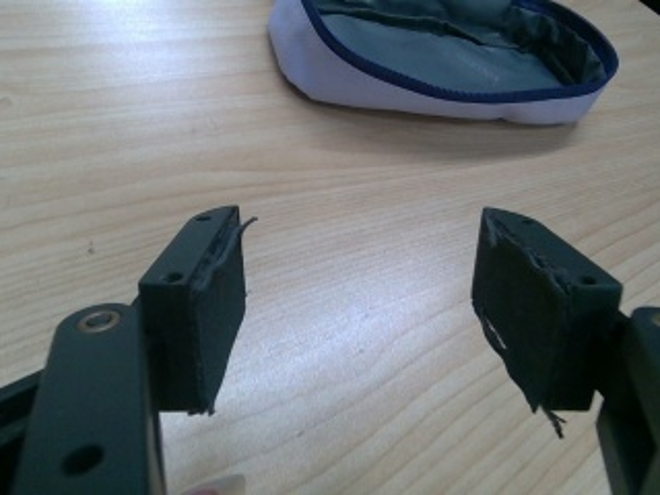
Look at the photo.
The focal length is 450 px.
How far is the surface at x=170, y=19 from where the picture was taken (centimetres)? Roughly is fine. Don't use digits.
Twenty-seven centimetres.
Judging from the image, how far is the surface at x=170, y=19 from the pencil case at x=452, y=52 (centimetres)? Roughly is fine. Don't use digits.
Nineteen centimetres.
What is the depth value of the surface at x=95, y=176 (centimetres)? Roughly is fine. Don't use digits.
Nineteen centimetres.
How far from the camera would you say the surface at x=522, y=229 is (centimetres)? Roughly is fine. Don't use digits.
Nine centimetres.
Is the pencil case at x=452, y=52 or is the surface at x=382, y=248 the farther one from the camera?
The pencil case at x=452, y=52.
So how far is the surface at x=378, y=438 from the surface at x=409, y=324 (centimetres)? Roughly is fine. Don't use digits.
Five centimetres.
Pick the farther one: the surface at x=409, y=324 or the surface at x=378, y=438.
The surface at x=409, y=324.
